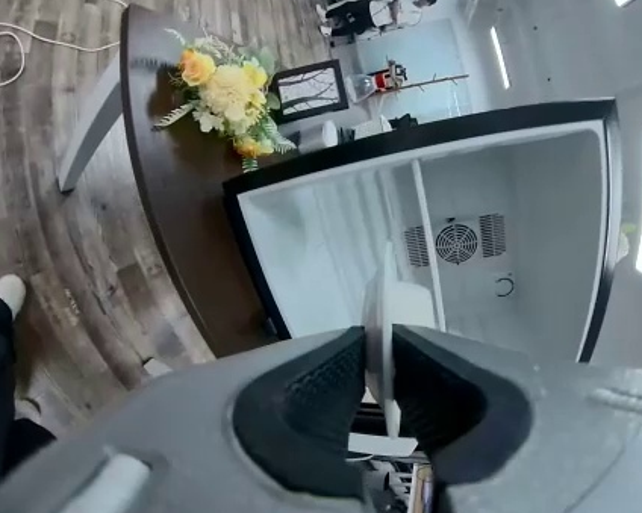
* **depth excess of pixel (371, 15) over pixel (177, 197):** 183cm
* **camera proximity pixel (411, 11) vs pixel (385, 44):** pixel (411, 11)
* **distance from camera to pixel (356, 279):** 52cm
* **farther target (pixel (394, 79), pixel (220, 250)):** pixel (394, 79)
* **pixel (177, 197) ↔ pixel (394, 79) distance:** 466cm
